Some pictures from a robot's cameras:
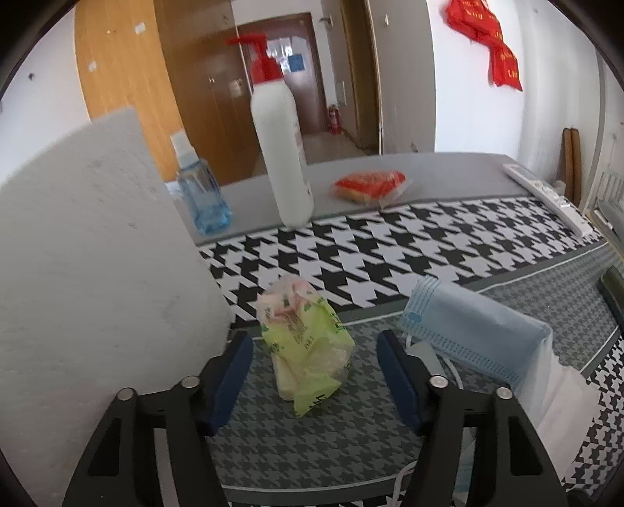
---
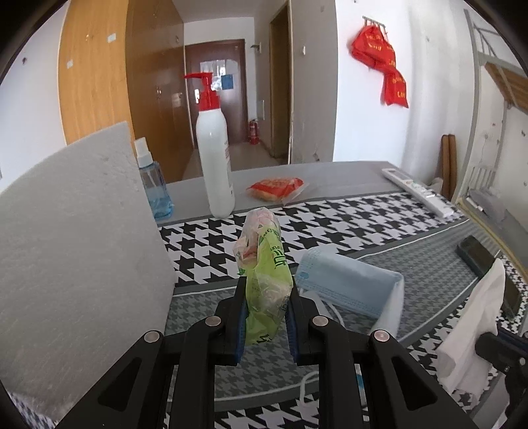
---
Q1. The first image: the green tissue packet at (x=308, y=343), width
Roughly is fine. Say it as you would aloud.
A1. Four centimetres.

